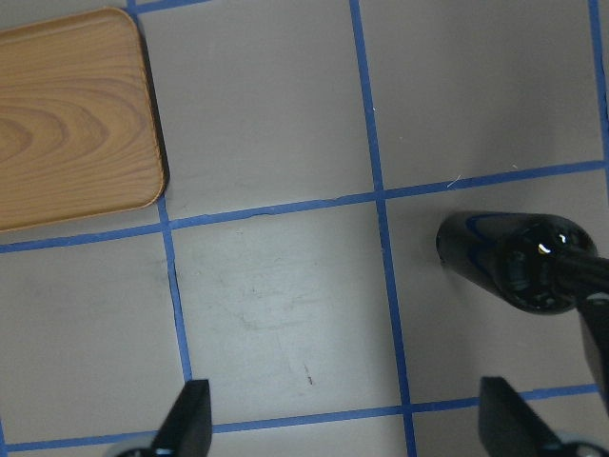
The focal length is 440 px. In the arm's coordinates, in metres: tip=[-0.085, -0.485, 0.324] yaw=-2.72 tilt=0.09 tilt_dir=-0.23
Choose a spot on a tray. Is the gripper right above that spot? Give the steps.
Tray: pixel (81, 156)
Going straight down, the gripper lands at: (340, 267)
Offset right in the picture ≈ -0.289 m
Offset up in the picture ≈ 0.125 m
Picture right, in the arm's axes = (cos(yaw), sin(yaw)) = (cos(-2.72), sin(-2.72)) = (-0.912, -0.409)
Picture up, in the arm's axes = (-sin(yaw), cos(yaw)) = (0.409, -0.912)
Move = offset right × picture right + offset up × picture up = -0.289 × (-0.912, -0.409) + 0.125 × (0.409, -0.912) = (0.315, 0.004) m
Target = tip + move = (-0.085, -0.485) + (0.315, 0.004) = (0.230, -0.481) m
Distance to move = √(0.315² + 0.004²) = 0.315 m
Lined up (within 0.02 m)? 0.315 ≥ 0.02, so no
